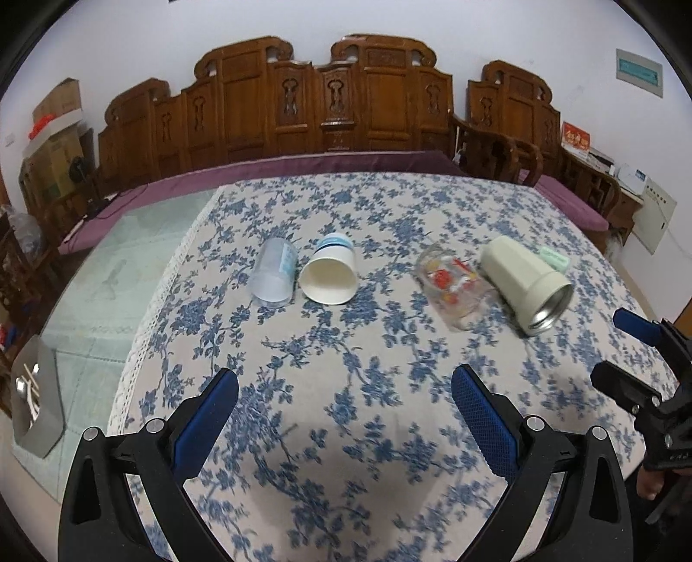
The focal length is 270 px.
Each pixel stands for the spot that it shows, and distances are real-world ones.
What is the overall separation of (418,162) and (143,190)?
140.8cm

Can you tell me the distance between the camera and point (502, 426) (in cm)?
6.9

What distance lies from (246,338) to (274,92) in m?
1.255

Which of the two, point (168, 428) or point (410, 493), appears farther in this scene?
point (410, 493)

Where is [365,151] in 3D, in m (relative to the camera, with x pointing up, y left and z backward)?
(0.684, -0.094, -1.152)

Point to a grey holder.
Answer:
[35, 398]

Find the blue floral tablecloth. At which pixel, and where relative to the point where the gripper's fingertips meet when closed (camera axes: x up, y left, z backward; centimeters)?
[346, 432], offset (-9.7, -0.1, -9.8)

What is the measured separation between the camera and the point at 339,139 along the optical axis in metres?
1.139

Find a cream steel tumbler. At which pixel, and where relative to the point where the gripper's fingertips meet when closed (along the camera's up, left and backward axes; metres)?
(526, 283), offset (0.048, -0.223, -0.143)

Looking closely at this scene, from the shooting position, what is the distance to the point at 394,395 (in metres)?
0.255

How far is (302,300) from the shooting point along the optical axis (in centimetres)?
34.6

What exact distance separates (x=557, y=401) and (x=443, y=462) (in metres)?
0.170

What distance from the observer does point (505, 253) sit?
31.7 cm

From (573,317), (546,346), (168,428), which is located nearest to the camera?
(168,428)

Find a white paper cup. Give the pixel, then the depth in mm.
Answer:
(330, 274), 320 mm

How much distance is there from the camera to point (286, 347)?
0.965ft

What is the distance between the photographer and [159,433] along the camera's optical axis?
0.196 ft

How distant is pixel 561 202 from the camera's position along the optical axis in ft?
2.744

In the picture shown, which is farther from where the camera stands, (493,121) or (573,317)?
(493,121)

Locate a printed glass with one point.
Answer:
(452, 283)

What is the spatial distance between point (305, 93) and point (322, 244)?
1.126 m

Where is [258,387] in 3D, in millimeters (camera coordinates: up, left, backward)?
(-100, 93, -260)

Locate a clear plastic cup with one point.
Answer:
(273,273)
